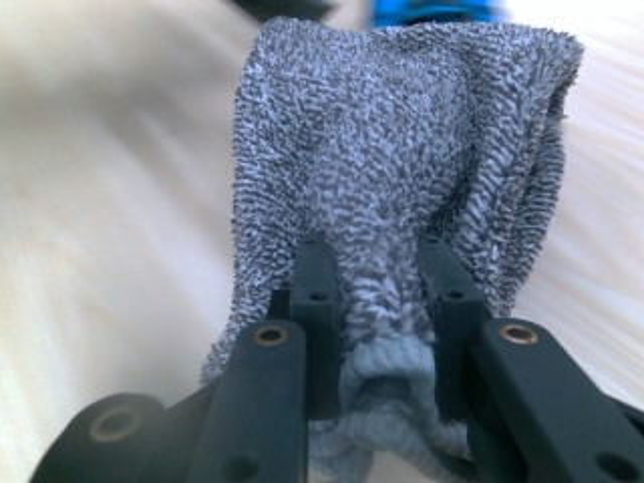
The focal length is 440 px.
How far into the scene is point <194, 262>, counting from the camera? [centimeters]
19.6 centimeters.
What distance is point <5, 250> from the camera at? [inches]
8.4 inches.
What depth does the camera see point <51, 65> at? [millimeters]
277 millimeters.
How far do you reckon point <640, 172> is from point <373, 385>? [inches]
7.1 inches.
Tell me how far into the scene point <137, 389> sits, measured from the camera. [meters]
0.172 meters.
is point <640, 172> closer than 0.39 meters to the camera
Yep.
